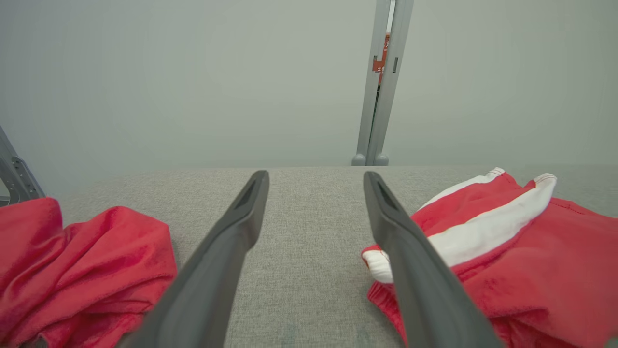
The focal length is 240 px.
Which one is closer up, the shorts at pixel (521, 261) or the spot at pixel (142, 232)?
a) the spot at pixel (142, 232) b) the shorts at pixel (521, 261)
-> b
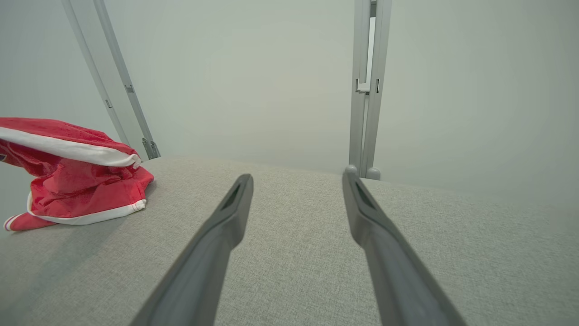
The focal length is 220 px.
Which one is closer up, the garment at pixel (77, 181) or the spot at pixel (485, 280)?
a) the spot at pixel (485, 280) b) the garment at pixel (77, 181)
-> a
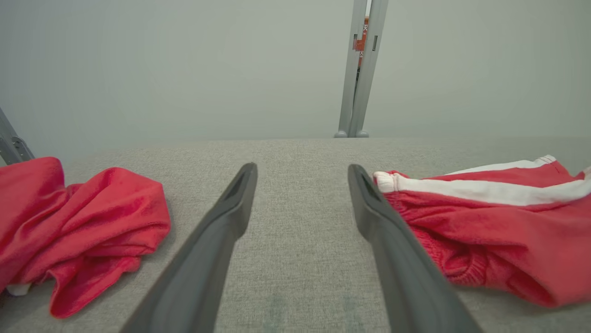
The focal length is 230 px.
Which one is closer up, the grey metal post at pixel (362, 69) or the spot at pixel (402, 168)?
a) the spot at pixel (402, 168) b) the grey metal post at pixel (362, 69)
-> a
